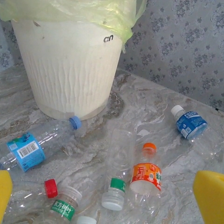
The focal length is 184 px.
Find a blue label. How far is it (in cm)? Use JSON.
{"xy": [27, 152], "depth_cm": 34.8}
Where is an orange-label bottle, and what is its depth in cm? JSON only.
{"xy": [146, 172], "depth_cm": 35.0}
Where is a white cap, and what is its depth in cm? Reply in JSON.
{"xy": [177, 110], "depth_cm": 50.1}
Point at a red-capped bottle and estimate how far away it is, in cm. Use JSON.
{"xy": [51, 189], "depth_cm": 32.3}
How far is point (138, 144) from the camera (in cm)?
46.2
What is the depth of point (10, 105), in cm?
51.1
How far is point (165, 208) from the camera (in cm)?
36.1
